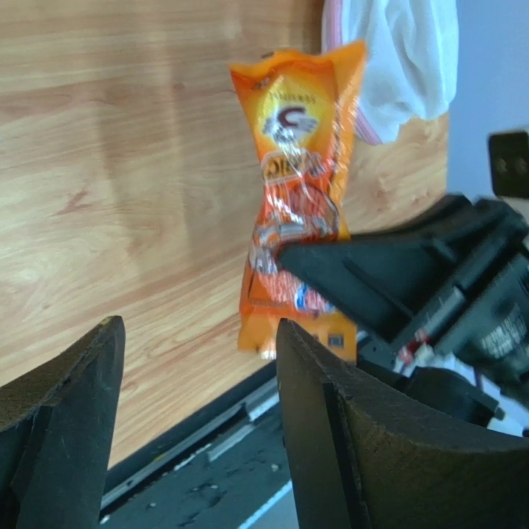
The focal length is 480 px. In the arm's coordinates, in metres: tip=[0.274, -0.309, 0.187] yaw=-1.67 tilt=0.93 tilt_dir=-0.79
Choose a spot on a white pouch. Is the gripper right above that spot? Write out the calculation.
White pouch: at (406, 28)
Spot straight below the gripper: (8, 251)
Error right in the image ≈ 0.305 m
Error up in the image ≈ 0.162 m
Image right, in the arm's axes = (cos(yaw), sin(yaw)) = (cos(-1.67), sin(-1.67)) = (-0.099, -0.995)
Image up, in the arm's axes = (-sin(yaw), cos(yaw)) = (0.995, -0.099)
Move = error right × image right + error up × image up = 0.305 × (-0.099, -0.995) + 0.162 × (0.995, -0.099) = (0.131, -0.320) m
Target = tip + move = (0.274, -0.309) + (0.131, -0.320) = (0.405, -0.629) m
Length of the move = √(0.131² + (-0.320)²) = 0.346 m
Lined up (within 0.02 m)? 0.346 ≥ 0.02, so no
